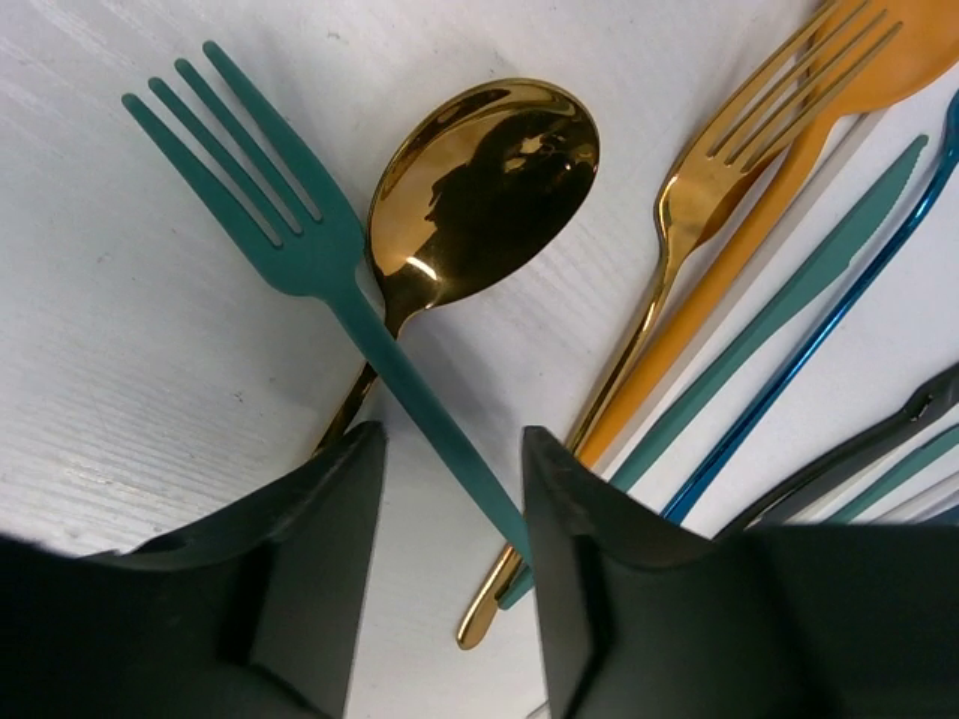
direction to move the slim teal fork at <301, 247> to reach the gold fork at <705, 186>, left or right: right
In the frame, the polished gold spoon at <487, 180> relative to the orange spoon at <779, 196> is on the left.
